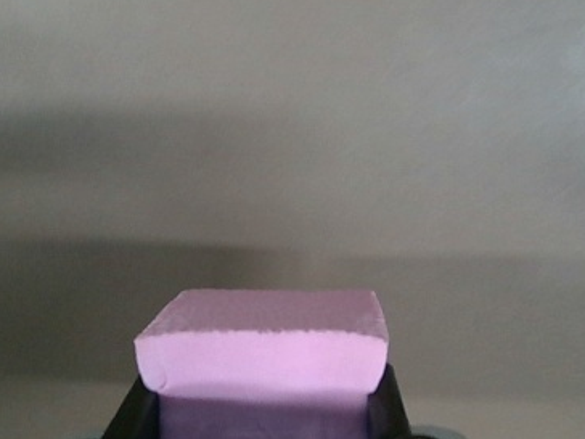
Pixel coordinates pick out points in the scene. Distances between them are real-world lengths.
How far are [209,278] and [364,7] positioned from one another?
0.14 m

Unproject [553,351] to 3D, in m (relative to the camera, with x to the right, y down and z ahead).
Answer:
(0.118, 0.059, 0.282)

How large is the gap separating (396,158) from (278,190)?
5.4 centimetres

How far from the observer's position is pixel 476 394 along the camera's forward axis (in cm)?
28.7

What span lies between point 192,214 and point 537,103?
160 mm

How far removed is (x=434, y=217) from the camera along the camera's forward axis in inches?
10.81

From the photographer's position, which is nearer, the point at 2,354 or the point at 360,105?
the point at 360,105

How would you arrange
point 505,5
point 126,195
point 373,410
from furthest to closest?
point 126,195, point 505,5, point 373,410

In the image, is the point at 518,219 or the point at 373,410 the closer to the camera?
the point at 373,410

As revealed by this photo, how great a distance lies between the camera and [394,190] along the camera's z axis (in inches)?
10.78

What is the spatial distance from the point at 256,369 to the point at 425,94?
0.17 m

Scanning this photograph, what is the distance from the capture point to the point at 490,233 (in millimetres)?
274

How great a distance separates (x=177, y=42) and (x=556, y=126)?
0.557ft

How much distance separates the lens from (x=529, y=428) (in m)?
0.29

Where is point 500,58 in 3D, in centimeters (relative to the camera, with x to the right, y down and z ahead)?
(9.0, -7.0, 26.2)

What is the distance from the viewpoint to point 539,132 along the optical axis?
26.6 cm

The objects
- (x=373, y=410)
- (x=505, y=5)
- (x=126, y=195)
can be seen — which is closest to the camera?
(x=373, y=410)

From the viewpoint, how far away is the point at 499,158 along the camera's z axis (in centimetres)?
26.9

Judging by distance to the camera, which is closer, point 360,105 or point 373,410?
point 373,410

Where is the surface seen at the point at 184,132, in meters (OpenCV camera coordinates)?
(-0.048, -0.039, 0.275)

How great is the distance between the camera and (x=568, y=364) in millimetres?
283

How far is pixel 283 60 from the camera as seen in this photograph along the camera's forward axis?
26.7cm

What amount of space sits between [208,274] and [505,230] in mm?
134
